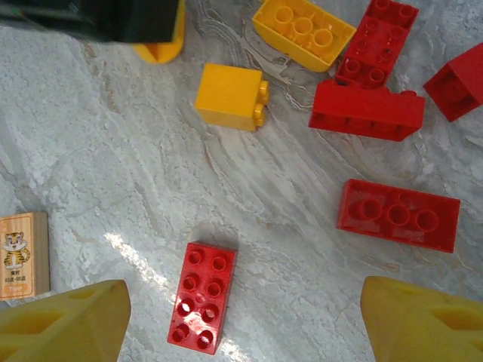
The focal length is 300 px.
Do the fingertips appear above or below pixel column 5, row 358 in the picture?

above

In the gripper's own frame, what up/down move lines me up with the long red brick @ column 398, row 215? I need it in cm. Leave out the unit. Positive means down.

2.2

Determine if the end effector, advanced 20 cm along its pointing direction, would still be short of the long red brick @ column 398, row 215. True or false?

false

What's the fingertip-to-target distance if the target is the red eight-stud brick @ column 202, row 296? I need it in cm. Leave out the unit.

10.2

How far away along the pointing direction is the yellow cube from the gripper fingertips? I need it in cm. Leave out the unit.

12.3

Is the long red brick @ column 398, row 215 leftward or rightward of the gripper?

right

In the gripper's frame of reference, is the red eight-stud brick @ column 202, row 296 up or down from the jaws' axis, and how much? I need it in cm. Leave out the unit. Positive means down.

7.3

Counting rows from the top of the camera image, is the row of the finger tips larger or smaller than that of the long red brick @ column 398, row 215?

larger

